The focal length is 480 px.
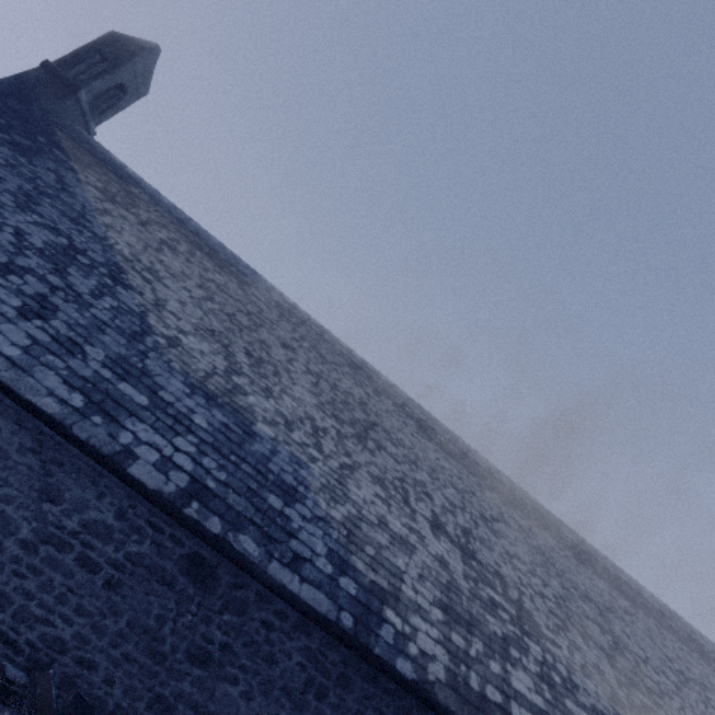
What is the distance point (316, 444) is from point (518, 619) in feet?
18.9

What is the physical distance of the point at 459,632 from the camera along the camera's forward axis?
8.85 m

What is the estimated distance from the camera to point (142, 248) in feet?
39.6

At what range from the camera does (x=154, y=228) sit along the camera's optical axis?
1333cm

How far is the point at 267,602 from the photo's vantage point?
7.38m

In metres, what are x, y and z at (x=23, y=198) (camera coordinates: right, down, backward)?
(-6.88, -3.32, -10.57)

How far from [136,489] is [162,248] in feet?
24.6

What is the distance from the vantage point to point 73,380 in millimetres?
7798

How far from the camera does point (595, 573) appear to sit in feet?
50.2

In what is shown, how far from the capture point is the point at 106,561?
23.0 feet

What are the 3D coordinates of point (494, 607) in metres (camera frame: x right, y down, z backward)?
(2.90, 5.22, -10.12)

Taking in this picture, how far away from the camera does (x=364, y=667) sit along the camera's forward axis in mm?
7505

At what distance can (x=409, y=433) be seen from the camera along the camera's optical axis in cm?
1414

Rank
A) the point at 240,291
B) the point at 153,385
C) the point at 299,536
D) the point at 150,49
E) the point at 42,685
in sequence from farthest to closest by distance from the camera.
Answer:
the point at 150,49, the point at 240,291, the point at 153,385, the point at 299,536, the point at 42,685

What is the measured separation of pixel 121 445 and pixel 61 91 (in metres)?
12.5

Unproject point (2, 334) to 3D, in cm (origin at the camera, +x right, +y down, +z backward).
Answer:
(-521, -36, -765)

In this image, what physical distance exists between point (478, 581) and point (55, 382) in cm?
889

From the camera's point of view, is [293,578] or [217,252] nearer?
[293,578]

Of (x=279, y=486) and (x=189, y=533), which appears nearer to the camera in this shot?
(x=189, y=533)

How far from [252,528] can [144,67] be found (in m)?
15.5

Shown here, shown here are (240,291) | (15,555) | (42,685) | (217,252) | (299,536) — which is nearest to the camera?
(42,685)

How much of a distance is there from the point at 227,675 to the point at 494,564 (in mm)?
6769

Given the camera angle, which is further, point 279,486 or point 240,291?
point 240,291
